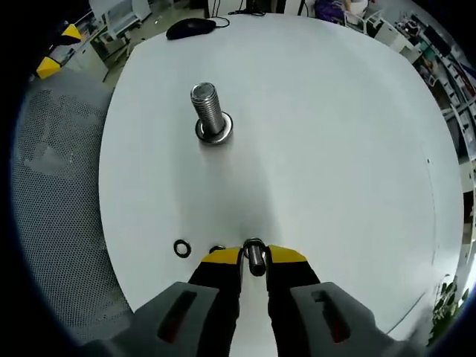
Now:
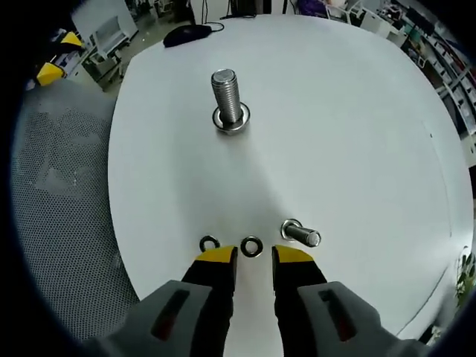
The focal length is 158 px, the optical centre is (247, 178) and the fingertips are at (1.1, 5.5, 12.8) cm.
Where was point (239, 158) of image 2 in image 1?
[220, 167]
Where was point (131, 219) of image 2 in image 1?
[117, 215]
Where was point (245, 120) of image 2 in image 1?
[227, 132]
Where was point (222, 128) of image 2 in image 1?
[203, 139]
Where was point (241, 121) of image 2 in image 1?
[223, 133]
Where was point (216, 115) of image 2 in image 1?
[199, 126]
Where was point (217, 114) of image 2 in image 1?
[200, 125]
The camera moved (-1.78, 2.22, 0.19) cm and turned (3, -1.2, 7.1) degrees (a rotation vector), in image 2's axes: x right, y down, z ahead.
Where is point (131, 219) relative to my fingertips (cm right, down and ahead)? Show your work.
Match in image 1: (117, 215)
Lens distortion: too large to triangulate
Estimated depth ≈ 13.8 cm
Right of the camera ≈ -13.1 cm
Down from the camera ≈ 4.7 cm
From the fingertips = (right, down, depth) − fingertips = (-13.1, 4.7, 13.8) − (1.1, 5.5, 12.8) = (-14.2, -0.8, 1.0) cm
Between the fingers? no
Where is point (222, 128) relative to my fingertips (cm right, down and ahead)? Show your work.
Match in image 1: (203, 139)
Lens distortion: small
With the camera's turn undone = (203, 139) rotated by (-3, 1.2, -7.1) degrees = (203, 153)
Disparity in y = 153 − 128 = 25 px
Pixels from centre = 153 − 178 = -25 px
Depth = (focal length × move down − pixels from centre × move ahead) ÷ disparity = (158 × 2.22 − (-25) × 0.19) ÷ 25 = (350.76 − (-4.75)) ÷ 25 = 355.51 ÷ 25 = 14.2 cm
Right of the camera ≈ -2.4 cm
Down from the camera ≈ -4.7 cm
From the fingertips = (right, down, depth) − fingertips = (-2.4, -4.7, 14.2) − (1.1, 5.5, 12.8) = (-3.5, -10.2, 1.4) cm
Between the fingers? no
